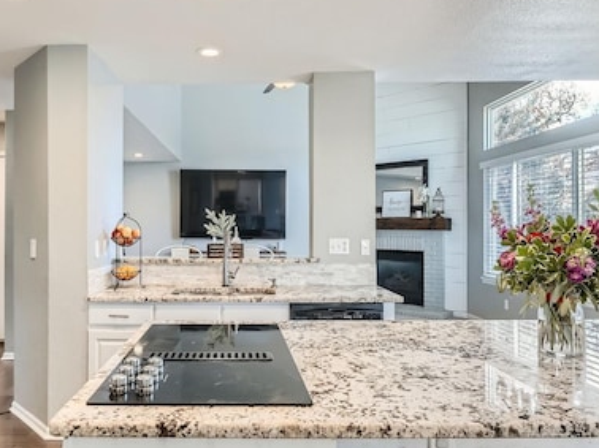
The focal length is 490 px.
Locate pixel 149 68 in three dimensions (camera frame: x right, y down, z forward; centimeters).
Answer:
(-106, -109, 330)

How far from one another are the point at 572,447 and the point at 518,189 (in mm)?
5408

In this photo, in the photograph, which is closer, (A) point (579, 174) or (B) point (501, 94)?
(A) point (579, 174)

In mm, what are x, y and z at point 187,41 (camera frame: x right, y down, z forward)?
(-678, -1091, 2852)

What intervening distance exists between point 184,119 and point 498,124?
463 cm

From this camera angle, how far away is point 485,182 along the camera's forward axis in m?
6.86

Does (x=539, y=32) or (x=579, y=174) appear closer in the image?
(x=539, y=32)

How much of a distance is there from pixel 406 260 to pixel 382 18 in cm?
530

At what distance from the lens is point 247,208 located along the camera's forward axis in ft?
25.6

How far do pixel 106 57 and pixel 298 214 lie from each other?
17.4 feet

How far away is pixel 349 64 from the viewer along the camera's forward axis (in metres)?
3.41

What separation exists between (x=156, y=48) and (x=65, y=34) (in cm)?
53

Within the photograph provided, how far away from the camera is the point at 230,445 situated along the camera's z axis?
0.95m

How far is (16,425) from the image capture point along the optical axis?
2.91 meters

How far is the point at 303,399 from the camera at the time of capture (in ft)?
3.46

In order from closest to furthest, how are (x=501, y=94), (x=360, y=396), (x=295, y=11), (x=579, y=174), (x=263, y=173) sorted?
(x=360, y=396)
(x=295, y=11)
(x=579, y=174)
(x=501, y=94)
(x=263, y=173)

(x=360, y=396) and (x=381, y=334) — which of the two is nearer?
(x=360, y=396)

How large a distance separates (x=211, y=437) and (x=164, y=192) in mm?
7155

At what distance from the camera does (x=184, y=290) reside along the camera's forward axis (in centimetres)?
328

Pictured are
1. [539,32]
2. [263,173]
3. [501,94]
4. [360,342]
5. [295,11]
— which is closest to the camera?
[360,342]

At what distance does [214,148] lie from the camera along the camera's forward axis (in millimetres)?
8035

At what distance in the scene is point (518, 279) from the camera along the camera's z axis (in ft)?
5.03

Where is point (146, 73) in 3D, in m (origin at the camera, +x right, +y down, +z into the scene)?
(-1.11, -1.09, 3.40)
